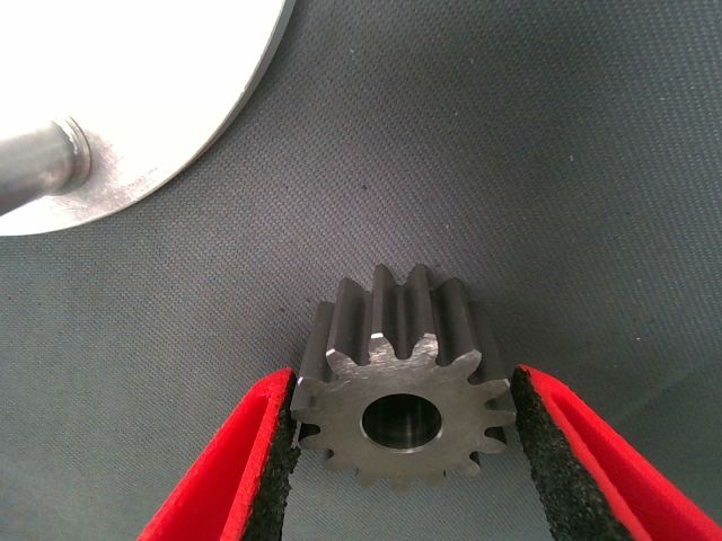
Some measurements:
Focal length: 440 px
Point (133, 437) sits 12.7 cm from the camera.
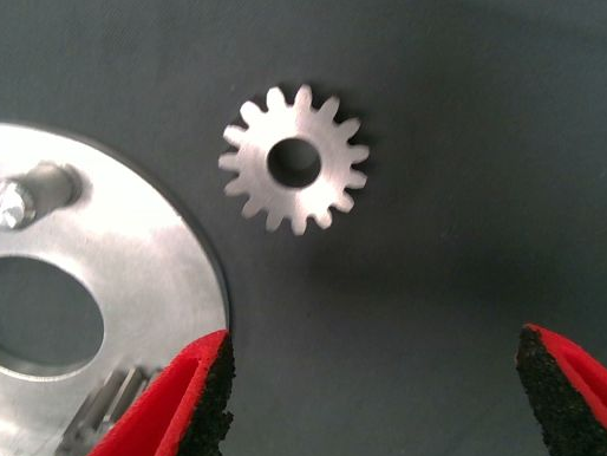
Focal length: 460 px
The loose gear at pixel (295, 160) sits 15.3 cm from the camera.
